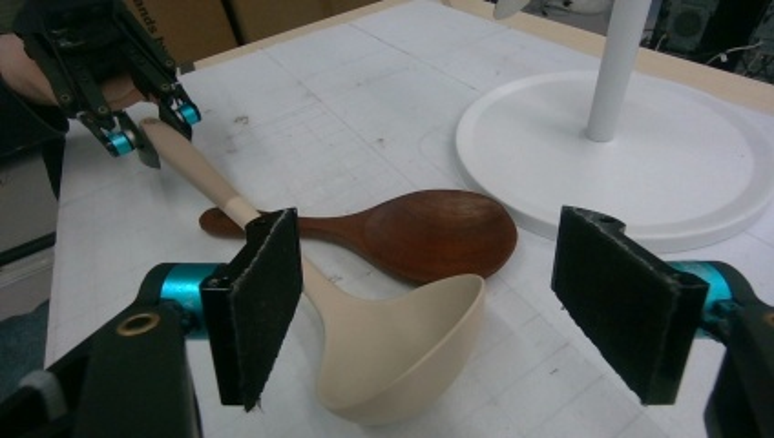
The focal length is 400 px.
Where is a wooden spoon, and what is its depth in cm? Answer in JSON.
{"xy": [437, 234], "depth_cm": 24.2}
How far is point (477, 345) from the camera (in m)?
0.198
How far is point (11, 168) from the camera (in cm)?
168.1
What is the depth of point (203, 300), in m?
0.067
